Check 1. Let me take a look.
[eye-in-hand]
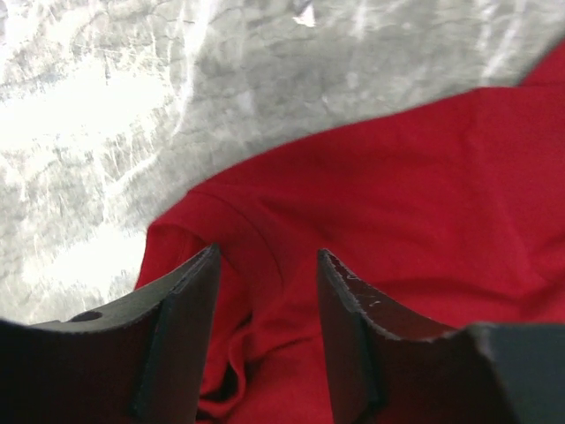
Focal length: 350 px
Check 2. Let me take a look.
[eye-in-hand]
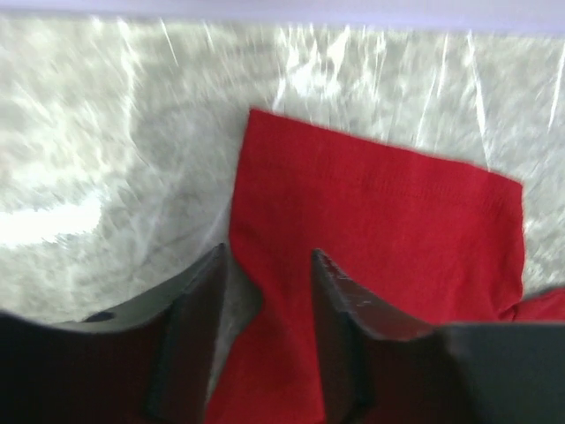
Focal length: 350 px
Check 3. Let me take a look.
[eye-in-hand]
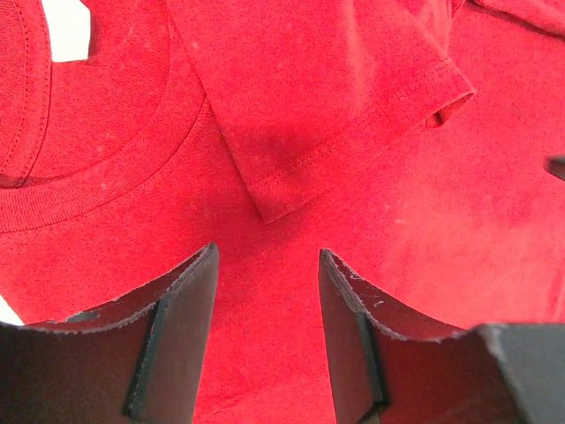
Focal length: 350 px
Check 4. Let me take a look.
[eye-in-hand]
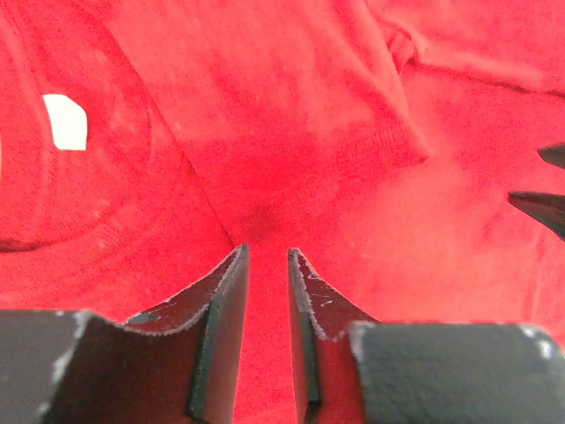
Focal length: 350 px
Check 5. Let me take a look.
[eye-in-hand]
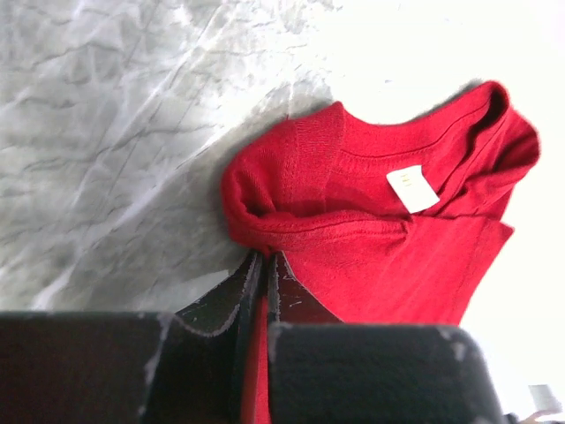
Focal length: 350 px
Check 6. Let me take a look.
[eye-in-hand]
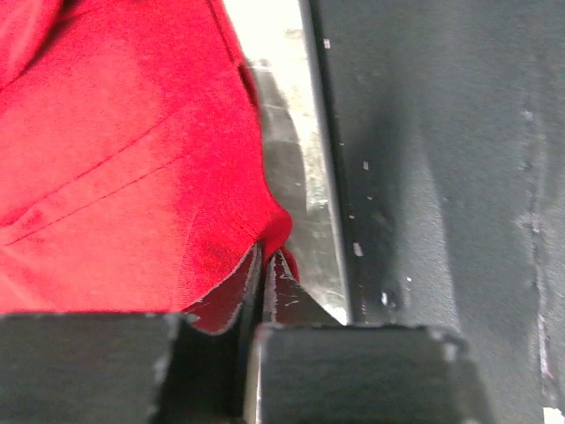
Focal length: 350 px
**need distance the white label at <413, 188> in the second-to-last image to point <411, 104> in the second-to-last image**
About 48 millimetres.

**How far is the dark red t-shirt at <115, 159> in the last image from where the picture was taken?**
About 168 millimetres.

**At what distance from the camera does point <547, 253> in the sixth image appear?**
About 112 millimetres.

